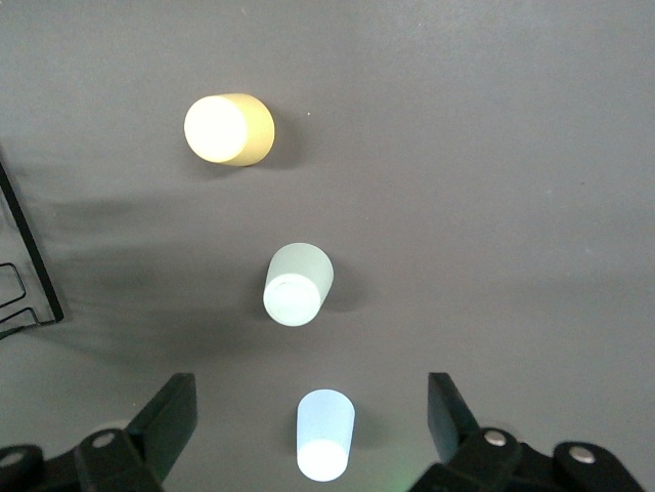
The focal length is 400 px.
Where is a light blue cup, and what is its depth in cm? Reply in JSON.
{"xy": [324, 436], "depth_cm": 44.4}
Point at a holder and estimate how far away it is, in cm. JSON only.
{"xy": [26, 277], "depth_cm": 48.1}
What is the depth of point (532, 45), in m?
0.40
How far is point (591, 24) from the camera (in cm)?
39.0
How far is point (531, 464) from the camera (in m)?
0.10
